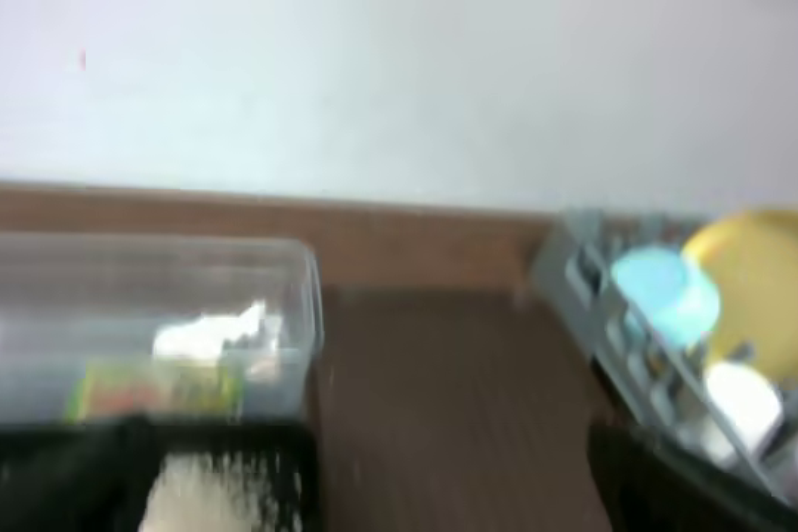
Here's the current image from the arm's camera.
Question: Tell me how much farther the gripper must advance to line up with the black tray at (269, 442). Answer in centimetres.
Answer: Approximately 21.0 cm

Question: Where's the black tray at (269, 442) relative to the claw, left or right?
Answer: Left

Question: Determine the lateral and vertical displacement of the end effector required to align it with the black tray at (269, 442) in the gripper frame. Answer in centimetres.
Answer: Left: 8.2 cm and down: 22.1 cm

